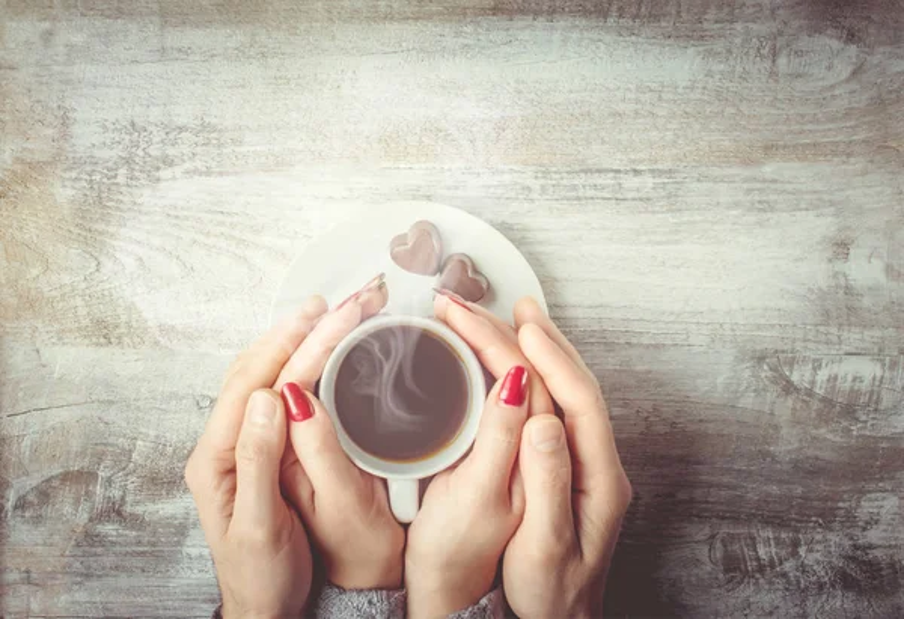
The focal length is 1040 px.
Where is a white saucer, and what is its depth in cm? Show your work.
Position in the image: (406, 289)
Opposite edges: (291, 265), (523, 259)
Span in the image = √((523 − 291)² + (265 − 259)²) = 232 px
Real span ≈ 11.6 cm
Distance = focal length × real span ÷ span in the image = 1040 × 11.6 ÷ 232 = 52.0 cm
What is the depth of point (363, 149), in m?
0.563
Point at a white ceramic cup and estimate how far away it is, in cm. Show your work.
Position in the image: (424, 466)
Opposite edges: (406, 317), (410, 521)
Span in the image = √((410 − 406)² + (521 − 317)²) = 204 px
Real span ≈ 9.6 cm
Distance = focal length × real span ÷ span in the image = 1040 × 9.6 ÷ 204 = 48.9 cm
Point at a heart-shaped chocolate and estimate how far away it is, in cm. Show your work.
Position in the image: (418, 249)
Opposite edges: (392, 259), (440, 238)
Span in the image = √((440 − 392)² + (259 − 238)²) = 52 px
Real span ≈ 2.6 cm
Distance = focal length × real span ÷ span in the image = 1040 × 2.6 ÷ 52 = 52.0 cm
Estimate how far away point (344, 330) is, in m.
0.487
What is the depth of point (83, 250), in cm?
57.0
